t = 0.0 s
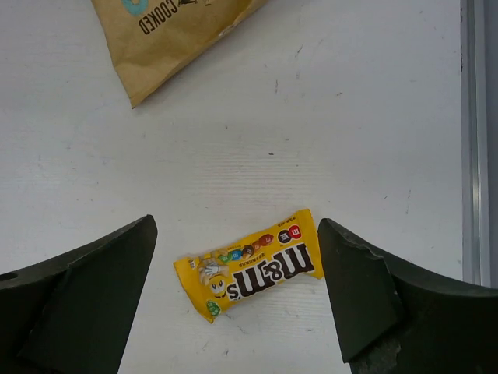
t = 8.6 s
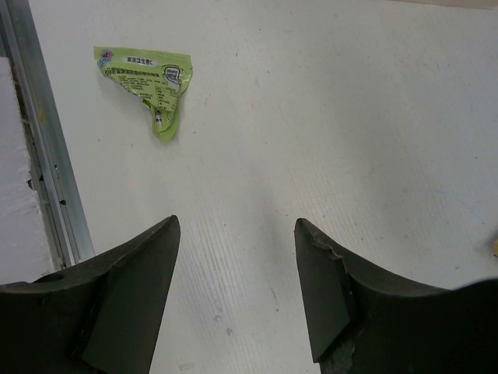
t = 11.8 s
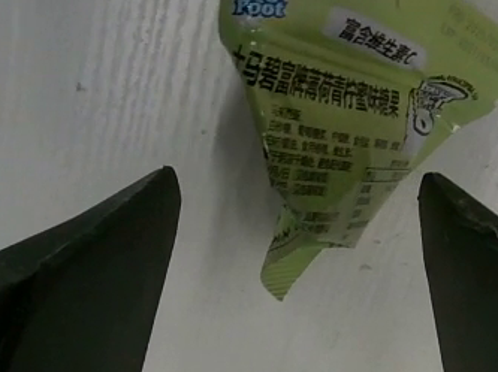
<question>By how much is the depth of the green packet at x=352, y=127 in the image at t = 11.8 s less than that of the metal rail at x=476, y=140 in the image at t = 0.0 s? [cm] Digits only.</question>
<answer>17</answer>
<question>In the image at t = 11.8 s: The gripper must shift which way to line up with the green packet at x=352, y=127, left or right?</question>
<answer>right</answer>
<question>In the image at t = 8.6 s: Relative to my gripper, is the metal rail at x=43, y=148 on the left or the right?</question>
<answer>left</answer>
